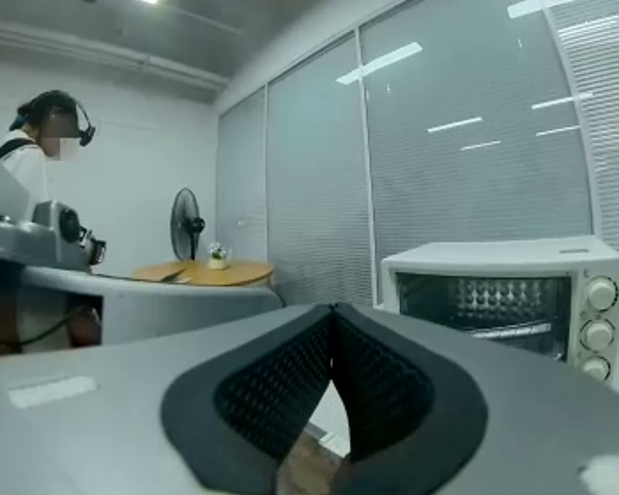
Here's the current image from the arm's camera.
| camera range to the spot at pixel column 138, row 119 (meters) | 2.4 |
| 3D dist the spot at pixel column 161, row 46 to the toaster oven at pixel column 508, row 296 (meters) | 3.6 |
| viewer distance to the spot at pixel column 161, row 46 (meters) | 2.2 |
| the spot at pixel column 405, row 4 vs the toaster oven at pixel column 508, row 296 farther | spot at pixel column 405, row 4 |
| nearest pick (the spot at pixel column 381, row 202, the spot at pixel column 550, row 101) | spot at pixel column 550, row 101 |
